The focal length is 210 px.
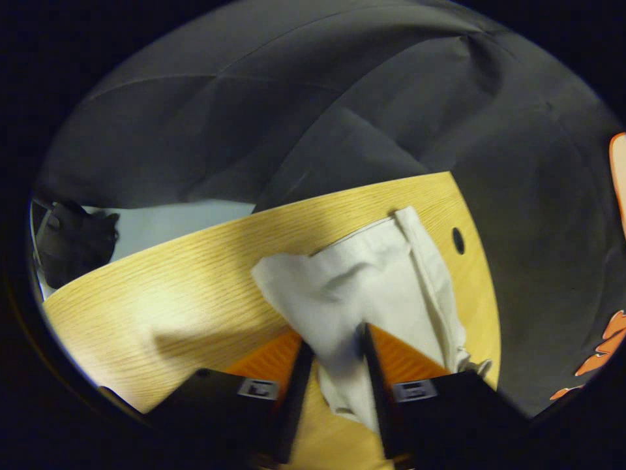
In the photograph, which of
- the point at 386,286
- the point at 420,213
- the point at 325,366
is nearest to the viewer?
the point at 325,366

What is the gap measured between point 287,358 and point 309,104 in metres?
0.440

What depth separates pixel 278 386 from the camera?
0.063 metres

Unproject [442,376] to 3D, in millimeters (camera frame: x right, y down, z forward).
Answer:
(51, 68, 55)

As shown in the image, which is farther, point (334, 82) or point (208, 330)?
point (334, 82)

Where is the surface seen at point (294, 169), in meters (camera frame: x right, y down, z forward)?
(-0.054, -0.200, 0.538)

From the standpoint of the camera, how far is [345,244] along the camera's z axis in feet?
0.600

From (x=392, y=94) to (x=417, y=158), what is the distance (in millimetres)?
178

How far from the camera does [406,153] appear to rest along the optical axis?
0.397 meters

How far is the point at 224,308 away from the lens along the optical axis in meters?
0.126

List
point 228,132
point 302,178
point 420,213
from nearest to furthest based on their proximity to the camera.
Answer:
1. point 420,213
2. point 228,132
3. point 302,178

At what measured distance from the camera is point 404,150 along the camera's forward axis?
39.4 centimetres

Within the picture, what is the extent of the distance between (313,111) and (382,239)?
338mm

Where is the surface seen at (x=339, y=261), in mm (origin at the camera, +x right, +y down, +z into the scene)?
(22, 25, 174)

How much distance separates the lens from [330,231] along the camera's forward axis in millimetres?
187

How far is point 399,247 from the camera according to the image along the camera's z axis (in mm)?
219

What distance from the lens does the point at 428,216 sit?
0.931ft

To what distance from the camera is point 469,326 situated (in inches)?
10.62

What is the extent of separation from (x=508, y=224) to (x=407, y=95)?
367mm

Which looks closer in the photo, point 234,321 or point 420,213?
point 234,321

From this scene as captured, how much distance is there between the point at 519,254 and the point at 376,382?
0.480 m

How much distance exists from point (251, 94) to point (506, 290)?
73.2cm

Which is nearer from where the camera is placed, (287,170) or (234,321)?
(234,321)
